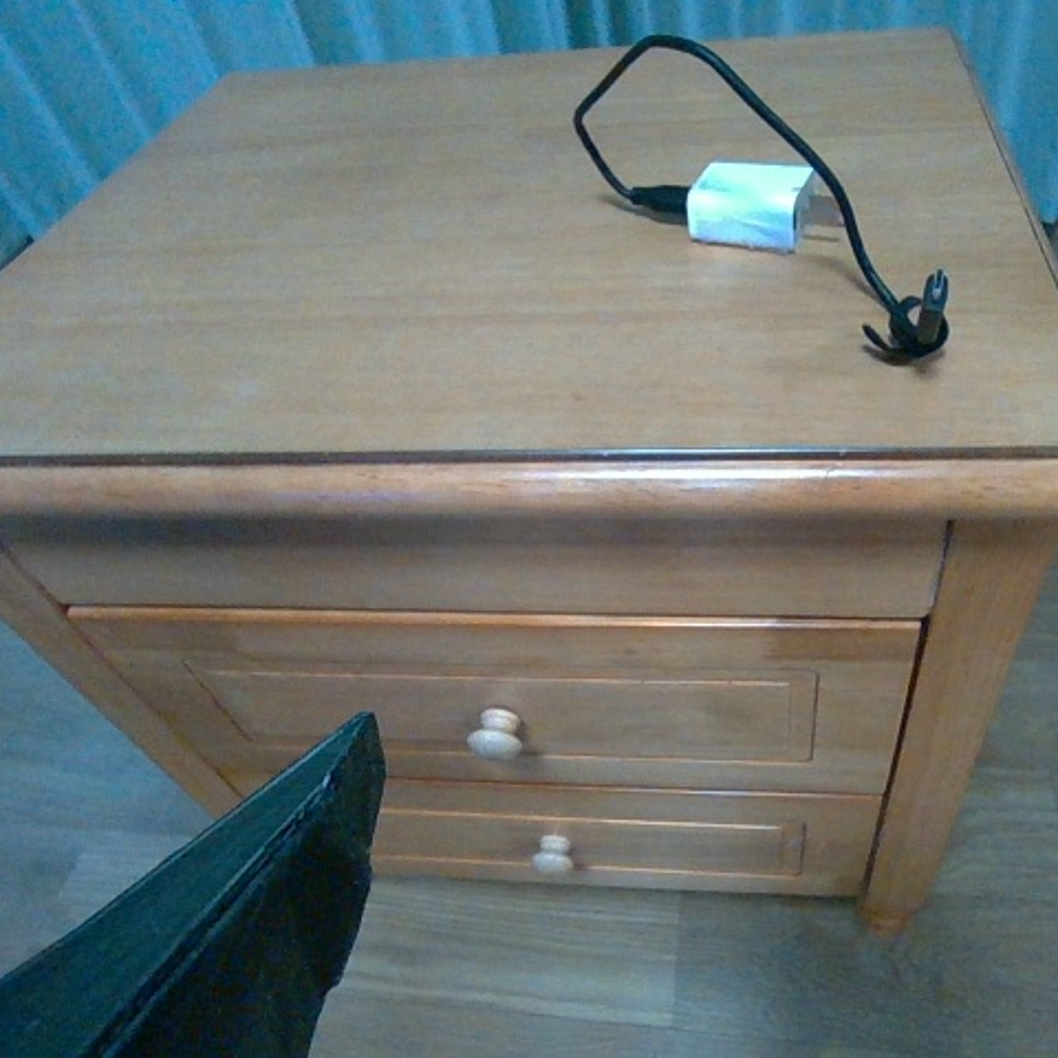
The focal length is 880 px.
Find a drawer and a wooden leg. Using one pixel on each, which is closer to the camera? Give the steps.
Drawer: pixel (724, 704), depth: about 39.1 cm
Wooden leg: pixel (997, 560), depth: about 30.8 cm
Comparison: 30.8 < 39.1
Closer: wooden leg
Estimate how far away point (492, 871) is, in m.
0.569
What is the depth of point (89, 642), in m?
0.404
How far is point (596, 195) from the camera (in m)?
0.413
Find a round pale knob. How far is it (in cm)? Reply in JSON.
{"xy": [492, 743], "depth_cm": 39.8}
